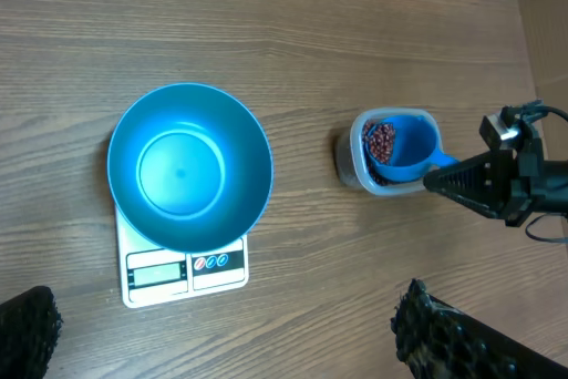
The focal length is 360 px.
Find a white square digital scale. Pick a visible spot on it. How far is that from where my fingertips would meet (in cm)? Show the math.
Where the fingertips would meet: pixel (231, 307), depth ≈ 9.5 cm
White square digital scale: pixel (165, 275), depth ≈ 41.1 cm
Forward = object depth − fingertip depth = 41.1 − 9.5 = 31.6 cm
Right of the fingertips ≈ -7.9 cm
Down from the fingertips ≈ 7.5 cm
Total distance = √(forward² + right² + down²) = √(31.6² + (-7.9)² + 7.5²) = 33.4 cm
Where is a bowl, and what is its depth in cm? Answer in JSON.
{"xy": [190, 156], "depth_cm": 41.9}
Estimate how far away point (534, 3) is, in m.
0.77
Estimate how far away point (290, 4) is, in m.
0.54
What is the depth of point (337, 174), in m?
0.54
